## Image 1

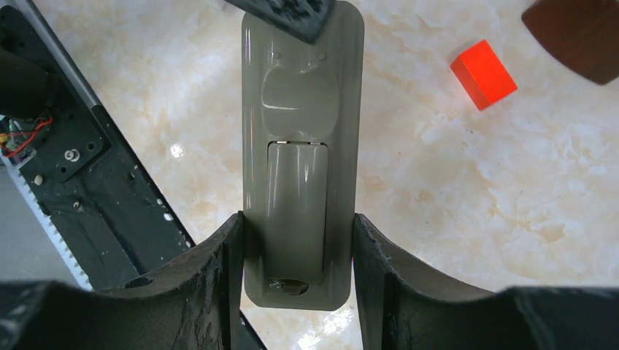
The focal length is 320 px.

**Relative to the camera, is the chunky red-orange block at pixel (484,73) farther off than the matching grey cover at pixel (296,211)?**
Yes.

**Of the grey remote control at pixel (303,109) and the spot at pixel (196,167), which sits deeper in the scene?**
spot at pixel (196,167)

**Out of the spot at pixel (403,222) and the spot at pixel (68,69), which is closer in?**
spot at pixel (403,222)

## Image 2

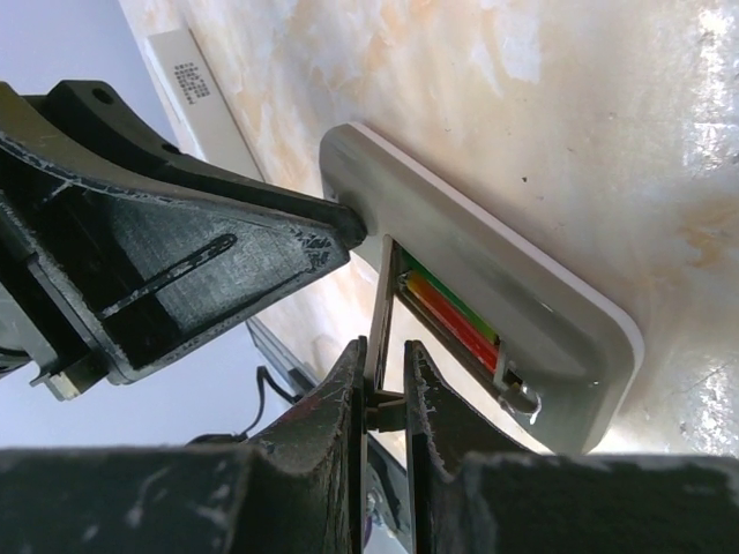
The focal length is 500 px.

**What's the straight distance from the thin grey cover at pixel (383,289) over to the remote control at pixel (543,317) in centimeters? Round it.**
6

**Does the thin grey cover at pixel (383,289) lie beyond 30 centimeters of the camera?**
No.

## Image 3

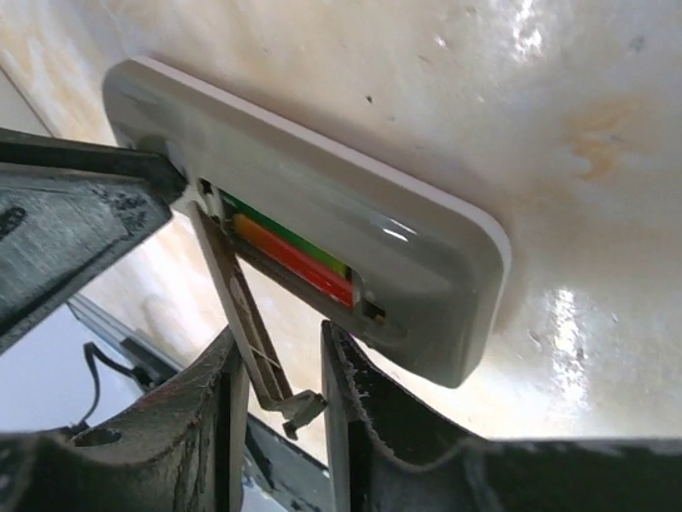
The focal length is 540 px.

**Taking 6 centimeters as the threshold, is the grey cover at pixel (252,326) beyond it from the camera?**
Yes.

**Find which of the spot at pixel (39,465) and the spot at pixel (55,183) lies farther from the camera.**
spot at pixel (55,183)

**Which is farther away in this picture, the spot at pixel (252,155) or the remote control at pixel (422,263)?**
spot at pixel (252,155)

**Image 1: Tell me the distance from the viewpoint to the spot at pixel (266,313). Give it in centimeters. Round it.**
31

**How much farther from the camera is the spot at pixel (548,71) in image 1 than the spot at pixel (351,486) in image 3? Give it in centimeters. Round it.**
19

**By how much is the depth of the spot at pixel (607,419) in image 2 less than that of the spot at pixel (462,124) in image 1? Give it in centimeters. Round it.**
17

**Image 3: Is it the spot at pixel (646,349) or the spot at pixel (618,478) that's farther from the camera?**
spot at pixel (646,349)

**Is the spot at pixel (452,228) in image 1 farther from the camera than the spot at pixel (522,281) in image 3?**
Yes.

